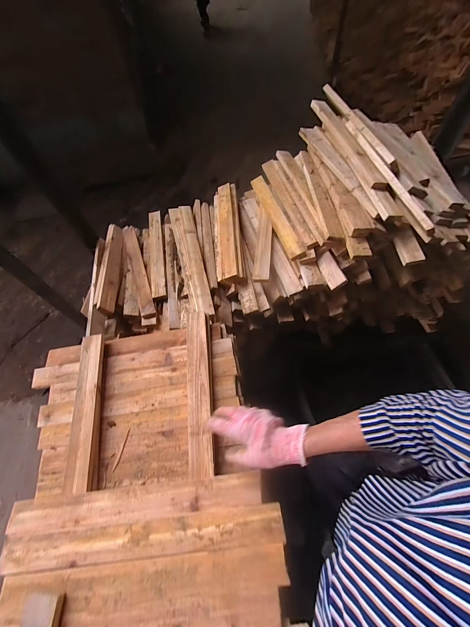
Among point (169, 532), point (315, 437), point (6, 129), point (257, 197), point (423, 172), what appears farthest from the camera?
point (257, 197)

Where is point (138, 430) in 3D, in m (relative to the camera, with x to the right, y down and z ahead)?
(-0.230, 0.279, 0.626)

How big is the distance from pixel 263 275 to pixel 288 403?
0.682 meters

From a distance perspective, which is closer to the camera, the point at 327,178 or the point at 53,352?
the point at 53,352

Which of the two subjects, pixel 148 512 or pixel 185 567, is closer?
pixel 185 567

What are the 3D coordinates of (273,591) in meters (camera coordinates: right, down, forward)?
(0.061, 0.438, 0.413)

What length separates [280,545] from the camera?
1.441ft

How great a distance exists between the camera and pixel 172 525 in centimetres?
47.1

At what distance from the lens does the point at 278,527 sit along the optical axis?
0.451 m

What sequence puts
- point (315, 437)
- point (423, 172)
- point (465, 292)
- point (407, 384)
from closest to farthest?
1. point (315, 437)
2. point (423, 172)
3. point (407, 384)
4. point (465, 292)

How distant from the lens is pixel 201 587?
0.425 m

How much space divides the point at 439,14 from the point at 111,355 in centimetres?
273.9

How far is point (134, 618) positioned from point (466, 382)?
156.5cm

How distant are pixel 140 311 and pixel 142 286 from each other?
11.6 centimetres

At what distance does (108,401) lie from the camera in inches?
26.31

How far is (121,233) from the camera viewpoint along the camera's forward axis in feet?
3.819

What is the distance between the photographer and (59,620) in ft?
1.389

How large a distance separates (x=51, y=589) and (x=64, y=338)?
1369mm

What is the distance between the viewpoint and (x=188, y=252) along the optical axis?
1.002m

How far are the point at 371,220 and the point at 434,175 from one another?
33.9 centimetres

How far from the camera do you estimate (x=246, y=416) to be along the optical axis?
1.534 feet

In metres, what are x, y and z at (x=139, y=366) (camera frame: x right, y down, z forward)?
(-0.256, 0.141, 0.702)

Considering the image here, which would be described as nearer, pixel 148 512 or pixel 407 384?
pixel 148 512
